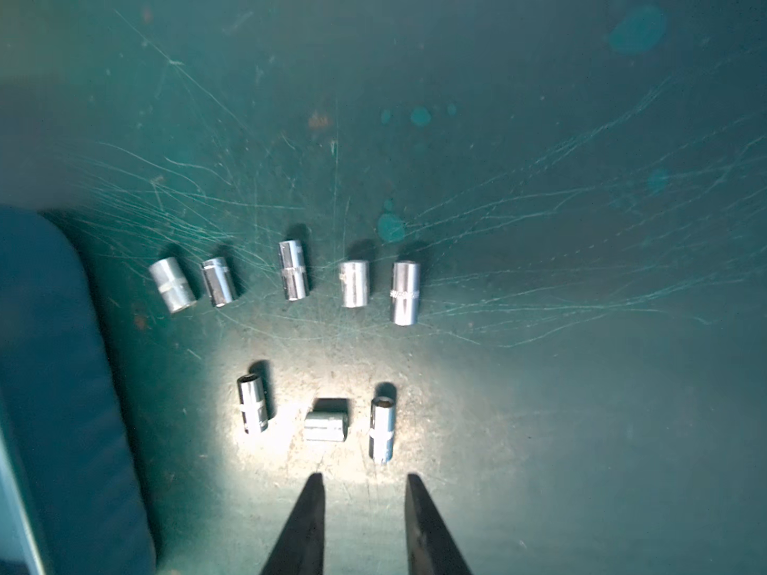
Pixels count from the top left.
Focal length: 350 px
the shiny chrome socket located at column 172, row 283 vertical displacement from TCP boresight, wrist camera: up by 21 millimeters
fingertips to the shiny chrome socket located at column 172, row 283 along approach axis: 95 millimeters
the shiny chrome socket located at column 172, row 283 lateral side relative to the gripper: left
